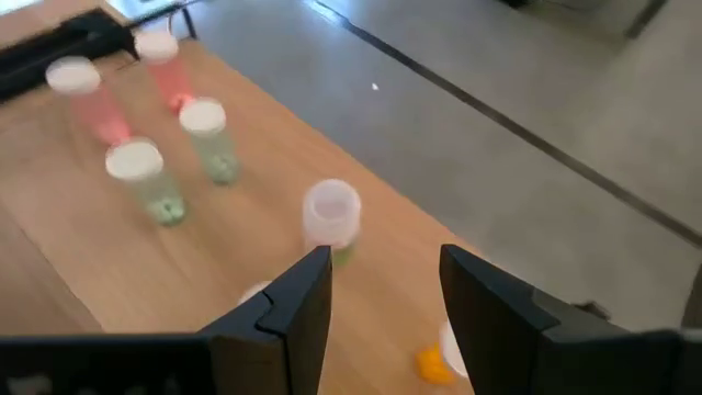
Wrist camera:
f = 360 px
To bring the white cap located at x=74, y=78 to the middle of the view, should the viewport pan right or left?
Left.
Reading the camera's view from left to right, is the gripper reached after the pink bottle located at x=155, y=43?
Yes.
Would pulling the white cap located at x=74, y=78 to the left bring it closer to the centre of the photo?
No.
